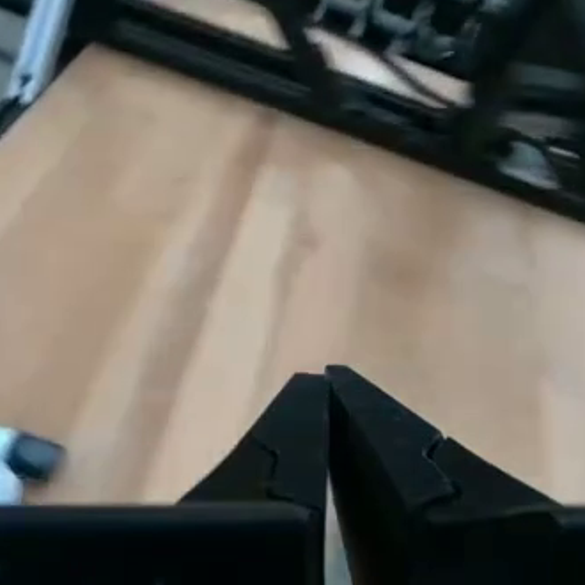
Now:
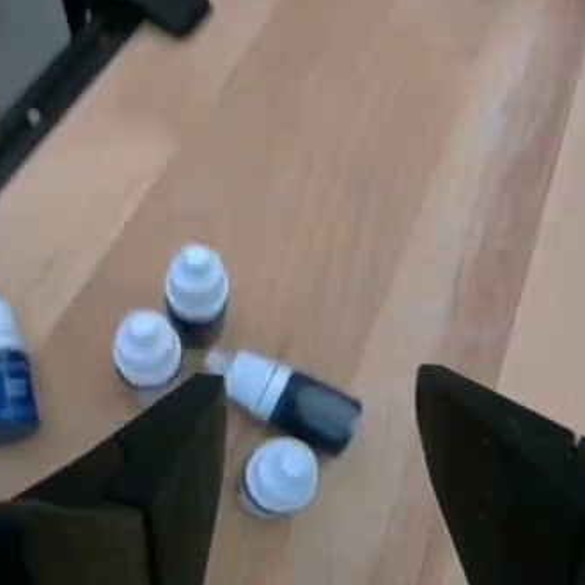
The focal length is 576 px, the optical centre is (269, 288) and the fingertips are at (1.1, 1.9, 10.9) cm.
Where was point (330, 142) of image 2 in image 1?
[63, 283]
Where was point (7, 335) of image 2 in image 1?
out of view
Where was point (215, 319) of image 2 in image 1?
out of view
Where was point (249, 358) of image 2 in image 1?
out of view
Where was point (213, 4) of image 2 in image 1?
out of view
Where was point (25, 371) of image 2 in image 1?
out of view
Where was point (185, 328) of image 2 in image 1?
out of view
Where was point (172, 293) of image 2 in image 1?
out of view
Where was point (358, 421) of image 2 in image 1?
[63, 456]
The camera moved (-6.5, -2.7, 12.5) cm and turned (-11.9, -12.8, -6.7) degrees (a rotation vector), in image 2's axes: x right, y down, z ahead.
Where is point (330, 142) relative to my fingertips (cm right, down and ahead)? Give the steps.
Same point in image 1: (63, 283)
Lens distortion: small
Without the rotation = (63, 283) rotated by (11.9, 12.8, 6.7) degrees = (205, 148)
Disparity in x = 205 - 330 = -125 px
Pixels from centre = 205 - 269 = -64 px
Depth = (focal length · move right - pixels from centre · move ahead) / disparity = (576 · (-6.5) - (-64) · 12.5) / (-125) = (-3744 - (-800)) / (-125) = -2944 / (-125) = 23.6 cm
Right of the camera = (x - centre x) · depth / focal length = (330 - 269) · 23.6 / 576 = 2.5 cm
Down from the camera = (y - centre y) · depth / focal length = (142 - 288) · 23.6 / 576 = -6.0 cm
From the fingertips = (right, down, depth) - fingertips = (2.5, -6.0, 23.6) - (1.1, 1.9, 10.9) = (1.4, -7.9, 12.7) cm
Between the fingers? no
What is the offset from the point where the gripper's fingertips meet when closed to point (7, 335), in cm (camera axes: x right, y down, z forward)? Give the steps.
Same point in image 1: out of view, so can't triangulate
Estimated depth ≈ 16.4 cm
Right of the camera = (x - centre x) · depth / focal length = (7 - 269) · 16.4 / 576 = -7.5 cm
Down from the camera = (y - centre y) · depth / focal length = (335 - 288) · 16.4 / 576 = 1.3 cm
From the fingertips = (right, down, depth) - fingertips = (-7.5, 1.3, 16.4) - (1.1, 1.9, 10.9) = (-8.6, -0.6, 5.5) cm
Between the fingers? no
